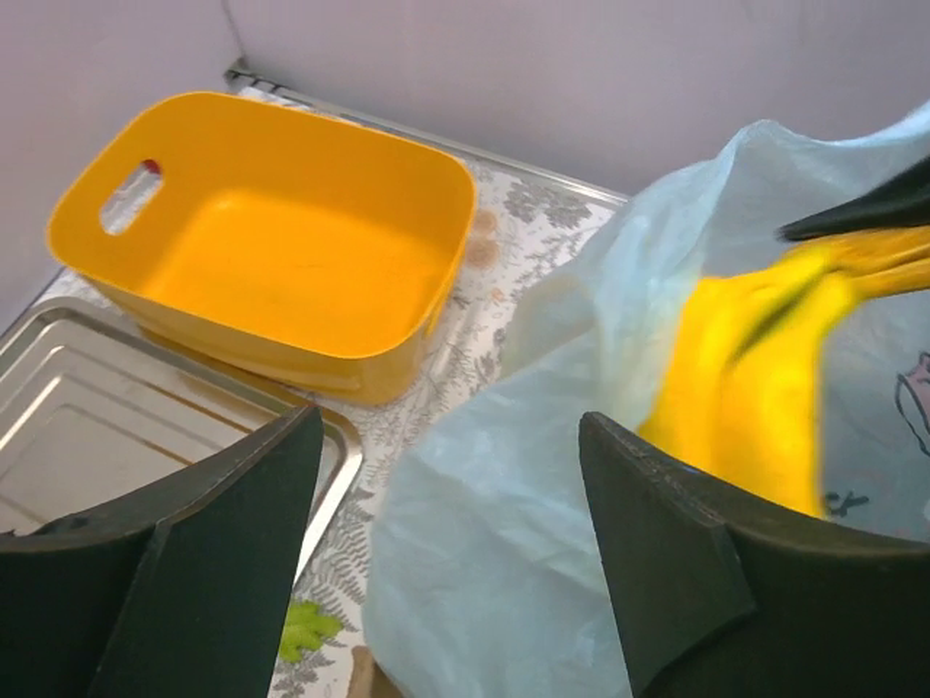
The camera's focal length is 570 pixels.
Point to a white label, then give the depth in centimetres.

No white label in view

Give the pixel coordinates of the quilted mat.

Not visible

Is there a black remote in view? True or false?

False

